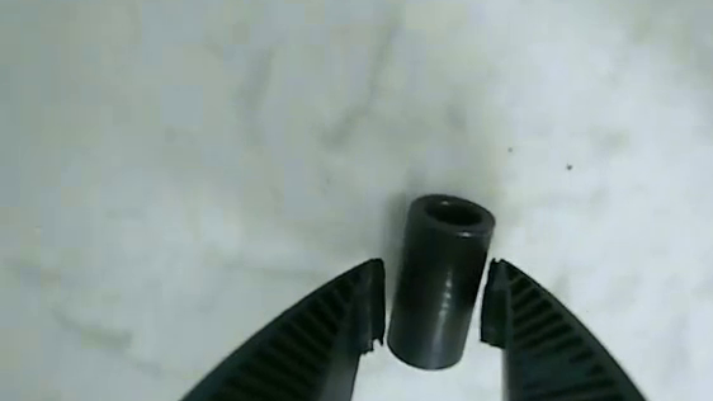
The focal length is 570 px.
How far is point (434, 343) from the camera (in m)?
0.13
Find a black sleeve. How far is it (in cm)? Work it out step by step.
Position in the image: (438, 284)
Edge pixels: (415, 367), (456, 197)
Span in pixels = √((456 − 415)² + (367 − 197)²) = 175 px
Real span ≈ 3.9 cm
Distance from the camera = focal length × real span / span in pixels = 570 × 3.9 / 175 = 12.7 cm
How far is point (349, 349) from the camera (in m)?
0.11
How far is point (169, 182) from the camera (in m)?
0.13
